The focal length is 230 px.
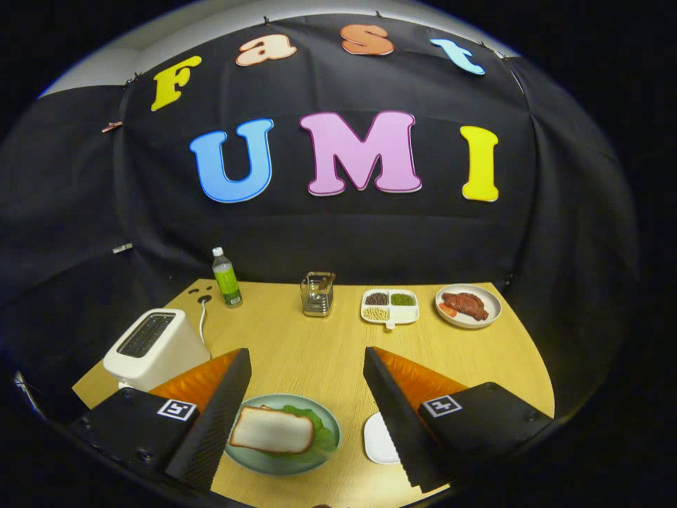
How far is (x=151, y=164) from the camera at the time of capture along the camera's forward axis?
0.671 m

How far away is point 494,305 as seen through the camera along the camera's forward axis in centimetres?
52.9

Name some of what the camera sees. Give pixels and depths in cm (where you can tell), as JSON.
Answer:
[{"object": "small glass container", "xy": [317, 293]}, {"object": "white tray", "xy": [379, 439]}, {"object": "green-labelled bottle", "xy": [226, 278], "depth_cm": 62.3}, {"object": "wooden table", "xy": [310, 346], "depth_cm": 49.4}, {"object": "white toaster", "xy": [155, 348], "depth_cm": 26.0}, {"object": "pale green plate", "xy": [264, 462]}]

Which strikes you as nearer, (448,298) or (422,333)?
(422,333)

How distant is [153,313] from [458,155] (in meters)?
0.948

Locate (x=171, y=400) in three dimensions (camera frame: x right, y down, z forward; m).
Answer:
(-0.065, 0.068, 0.056)

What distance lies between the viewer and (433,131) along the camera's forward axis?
568 mm

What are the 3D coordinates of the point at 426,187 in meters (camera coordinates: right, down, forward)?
(0.270, -0.231, 0.642)

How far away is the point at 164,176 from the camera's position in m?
0.695

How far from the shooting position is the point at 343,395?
35.4 centimetres

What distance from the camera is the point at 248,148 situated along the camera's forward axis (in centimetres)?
63.7

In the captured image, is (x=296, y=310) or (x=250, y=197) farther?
(x=250, y=197)

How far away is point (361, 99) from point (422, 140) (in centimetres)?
23.0

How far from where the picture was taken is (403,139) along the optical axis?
0.587 metres

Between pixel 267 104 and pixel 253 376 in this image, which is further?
pixel 267 104

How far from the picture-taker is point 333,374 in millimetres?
408

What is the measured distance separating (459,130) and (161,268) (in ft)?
4.493

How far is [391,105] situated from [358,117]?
115 millimetres
